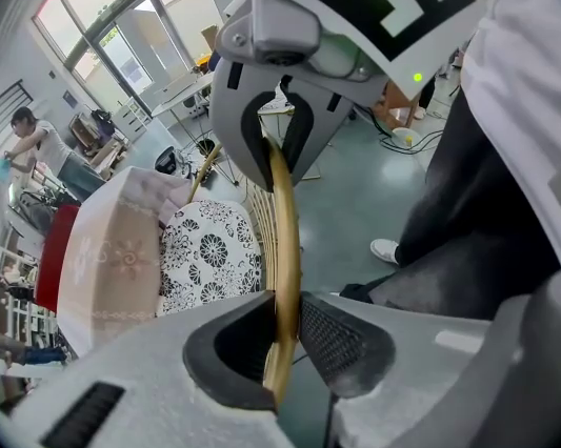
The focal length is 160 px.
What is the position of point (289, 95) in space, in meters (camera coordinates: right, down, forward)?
(0.005, -0.082, 0.083)

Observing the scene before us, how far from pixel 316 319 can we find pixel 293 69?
14.0 cm

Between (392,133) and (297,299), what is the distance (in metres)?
1.478

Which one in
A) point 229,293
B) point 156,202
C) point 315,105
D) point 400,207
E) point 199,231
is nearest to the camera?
point 315,105

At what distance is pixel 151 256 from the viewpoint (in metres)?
0.446

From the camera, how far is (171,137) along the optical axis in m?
1.962

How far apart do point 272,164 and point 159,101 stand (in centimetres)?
113.3

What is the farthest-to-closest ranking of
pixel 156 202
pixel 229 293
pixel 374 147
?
pixel 374 147 > pixel 156 202 > pixel 229 293

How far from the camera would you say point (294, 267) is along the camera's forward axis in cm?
10.6

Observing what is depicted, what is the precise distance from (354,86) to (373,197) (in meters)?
0.933

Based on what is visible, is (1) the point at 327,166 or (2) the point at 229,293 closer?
(2) the point at 229,293

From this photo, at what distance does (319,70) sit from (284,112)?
70.2 centimetres

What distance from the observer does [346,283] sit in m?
0.723

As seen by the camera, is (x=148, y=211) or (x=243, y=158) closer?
(x=243, y=158)

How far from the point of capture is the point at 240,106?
0.267 feet

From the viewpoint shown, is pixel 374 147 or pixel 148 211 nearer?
pixel 148 211

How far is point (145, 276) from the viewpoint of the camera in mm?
409

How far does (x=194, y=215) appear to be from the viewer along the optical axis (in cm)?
43.6

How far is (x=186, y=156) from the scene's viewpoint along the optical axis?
59.85 inches

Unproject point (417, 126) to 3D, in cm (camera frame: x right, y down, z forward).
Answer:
(131.0, -92.0, 106.3)

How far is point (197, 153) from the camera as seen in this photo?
1.471 meters

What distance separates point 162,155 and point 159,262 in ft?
5.428

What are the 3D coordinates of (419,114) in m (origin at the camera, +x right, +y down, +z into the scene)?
(1.408, -1.102, 1.066)
